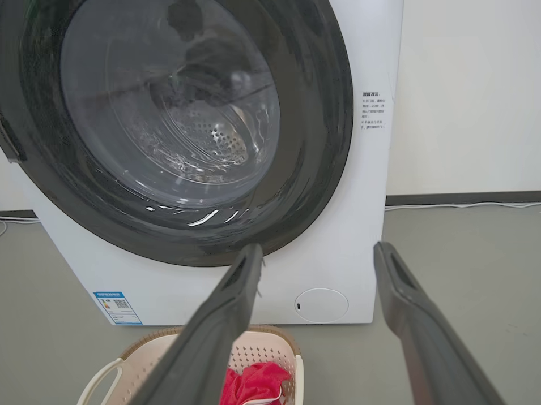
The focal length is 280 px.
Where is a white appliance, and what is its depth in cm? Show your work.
Pixel: (191, 69)
Opposite edges: (15, 162), (387, 162)
Apparent span = 387 − 15 = 372 px
Actual span ≈ 54.4 cm
Depth = focal length × actual span / apparent span = 280 × 54.4 / 372 = 40.9 cm
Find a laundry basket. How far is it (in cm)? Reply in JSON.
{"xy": [264, 344], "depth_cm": 47.9}
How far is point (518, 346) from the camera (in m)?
0.543
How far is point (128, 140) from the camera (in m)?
0.430
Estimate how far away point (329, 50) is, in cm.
31.0
